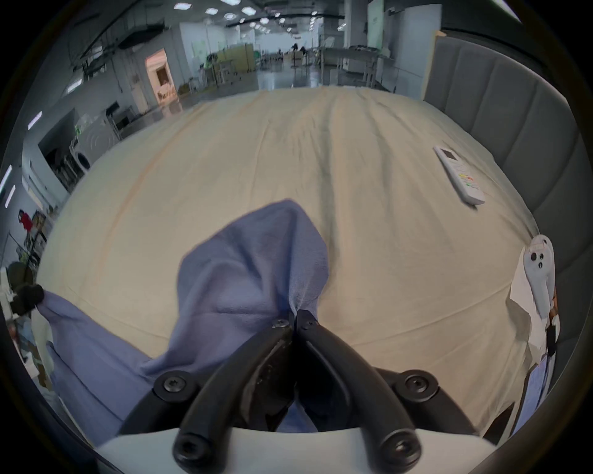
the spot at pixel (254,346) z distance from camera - 69 millimeters
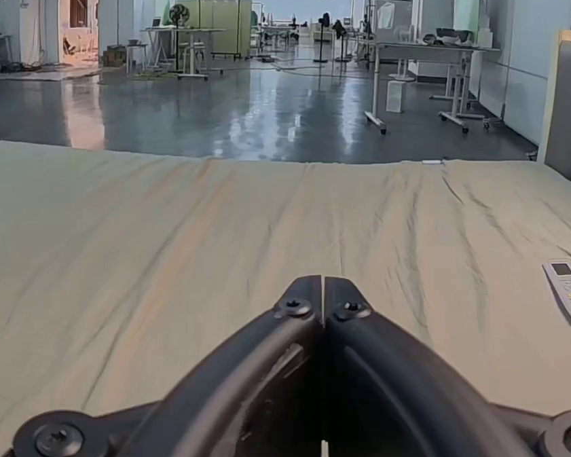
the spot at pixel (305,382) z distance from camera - 92 millimeters
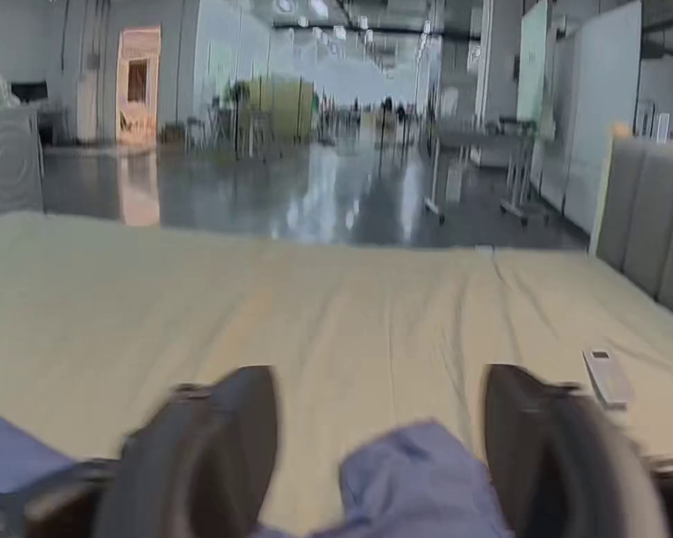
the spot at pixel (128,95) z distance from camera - 6519 millimeters
